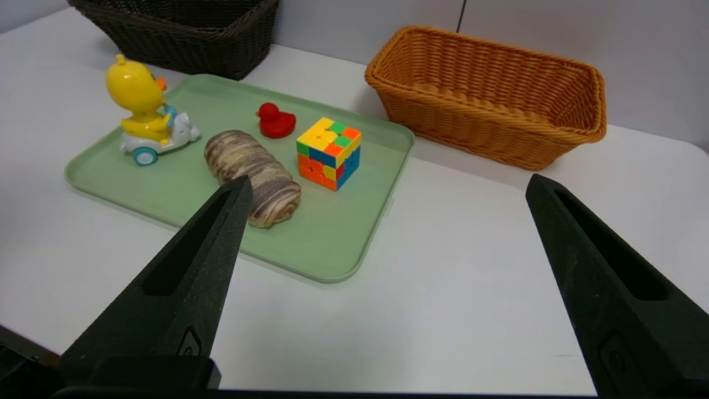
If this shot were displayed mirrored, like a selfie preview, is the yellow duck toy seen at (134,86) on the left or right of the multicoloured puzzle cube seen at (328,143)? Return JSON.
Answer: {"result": "right"}
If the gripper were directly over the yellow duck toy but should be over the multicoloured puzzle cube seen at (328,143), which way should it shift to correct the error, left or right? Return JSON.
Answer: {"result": "right"}
